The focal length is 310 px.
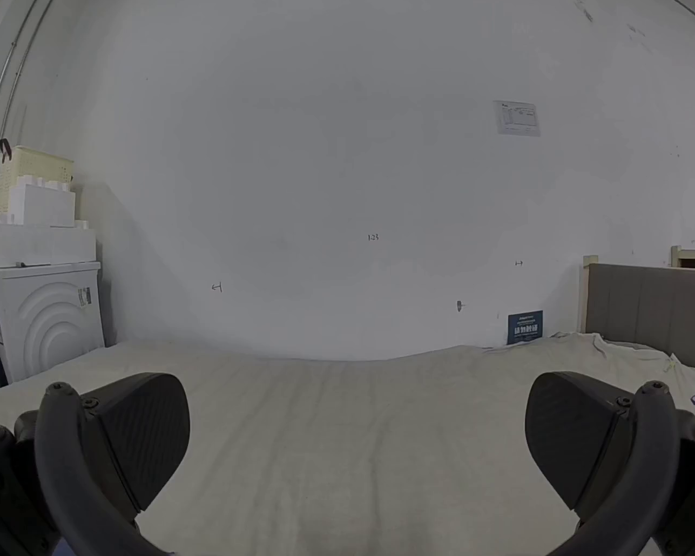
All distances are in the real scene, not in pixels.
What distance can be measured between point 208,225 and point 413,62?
1128 mm

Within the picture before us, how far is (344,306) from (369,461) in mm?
690

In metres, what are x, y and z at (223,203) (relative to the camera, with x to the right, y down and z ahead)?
(-0.515, -0.291, 1.169)

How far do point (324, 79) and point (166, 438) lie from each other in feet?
4.396

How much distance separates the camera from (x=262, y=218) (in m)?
1.167

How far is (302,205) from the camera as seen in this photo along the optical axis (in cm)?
115.4

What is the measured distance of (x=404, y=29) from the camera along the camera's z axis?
3.422 feet

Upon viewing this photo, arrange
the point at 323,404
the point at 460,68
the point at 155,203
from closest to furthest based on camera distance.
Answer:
1. the point at 323,404
2. the point at 460,68
3. the point at 155,203

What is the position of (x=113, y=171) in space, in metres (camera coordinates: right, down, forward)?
(-1.188, -0.473, 1.181)

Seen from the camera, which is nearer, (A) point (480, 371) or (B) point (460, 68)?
(A) point (480, 371)

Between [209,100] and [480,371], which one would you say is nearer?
[480,371]

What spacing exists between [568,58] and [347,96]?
3.978ft

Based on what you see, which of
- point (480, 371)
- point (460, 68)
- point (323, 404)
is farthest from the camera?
point (460, 68)

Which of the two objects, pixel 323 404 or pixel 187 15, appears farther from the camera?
pixel 187 15

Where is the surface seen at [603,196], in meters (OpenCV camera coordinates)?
(1.222, -0.332, 1.084)

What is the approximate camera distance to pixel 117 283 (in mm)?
1235

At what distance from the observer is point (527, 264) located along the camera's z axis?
1139 millimetres

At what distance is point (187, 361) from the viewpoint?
1.020 m

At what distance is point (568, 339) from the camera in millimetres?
1033

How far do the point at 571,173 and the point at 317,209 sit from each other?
1150 millimetres

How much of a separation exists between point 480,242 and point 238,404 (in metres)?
1.022

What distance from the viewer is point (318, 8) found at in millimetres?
1045

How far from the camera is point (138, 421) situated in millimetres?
63
